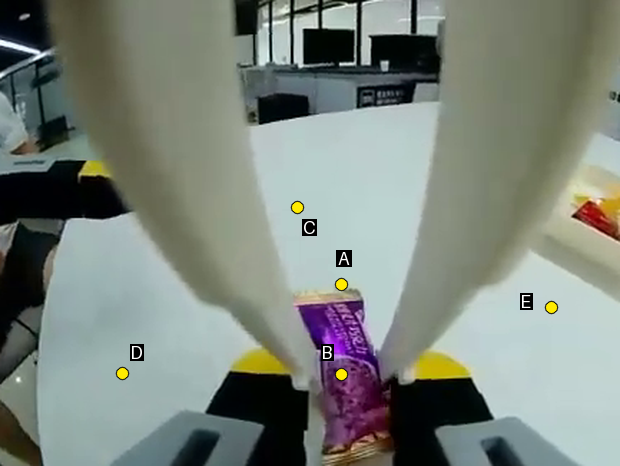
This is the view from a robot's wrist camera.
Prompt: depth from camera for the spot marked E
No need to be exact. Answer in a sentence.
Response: The spot marked E has a depth from the camera of 5 inches.

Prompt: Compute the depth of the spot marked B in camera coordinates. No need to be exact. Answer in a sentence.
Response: Relative to the camera, the spot marked B sits at a depth of 4 inches.

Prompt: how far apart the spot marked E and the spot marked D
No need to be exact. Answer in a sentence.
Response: Measured point to point, the spot marked E and the spot marked D are 9 inches apart.

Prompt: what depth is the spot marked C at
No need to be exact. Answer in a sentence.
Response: The depth at the spot marked C is 10 inches.

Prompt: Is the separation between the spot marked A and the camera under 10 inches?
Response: Yes.

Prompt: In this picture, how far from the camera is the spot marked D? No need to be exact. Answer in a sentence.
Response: Looking through the camera, the spot marked D is about 5 inches away.

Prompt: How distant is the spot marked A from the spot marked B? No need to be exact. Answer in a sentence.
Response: Going straight from the spot marked B to the spot marked A covers 3 inches.

